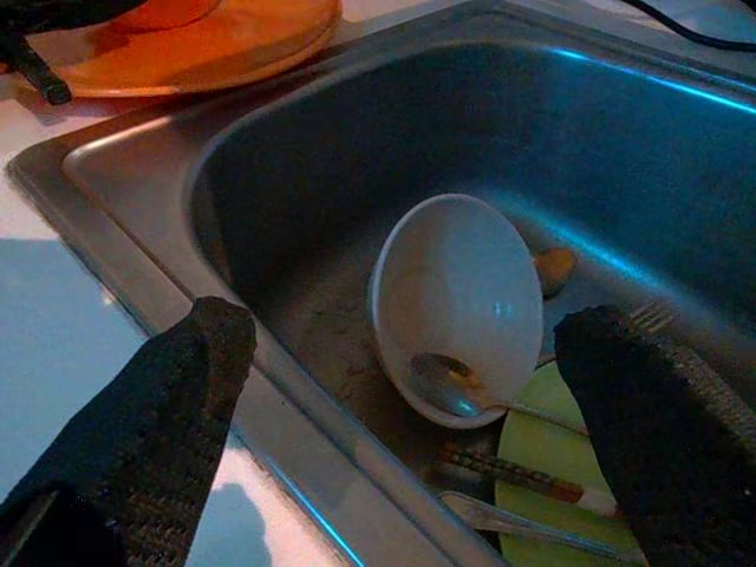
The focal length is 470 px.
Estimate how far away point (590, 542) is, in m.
0.285
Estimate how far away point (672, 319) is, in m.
0.410
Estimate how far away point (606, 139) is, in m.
0.394
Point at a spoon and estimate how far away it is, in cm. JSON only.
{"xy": [444, 371], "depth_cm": 34.9}
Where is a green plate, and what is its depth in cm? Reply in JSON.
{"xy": [555, 462], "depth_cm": 32.0}
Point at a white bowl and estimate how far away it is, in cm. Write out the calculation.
Pixel: (462, 295)
Opposite edges: (431, 198), (484, 424)
Apparent size = sqrt((484 - 431)^2 + (424 - 198)^2) = 232 px
Real size: about 16.4 cm
Distance from the camera = focal length * real size / apparent size = 470 * 16.4 / 232 = 33.2 cm
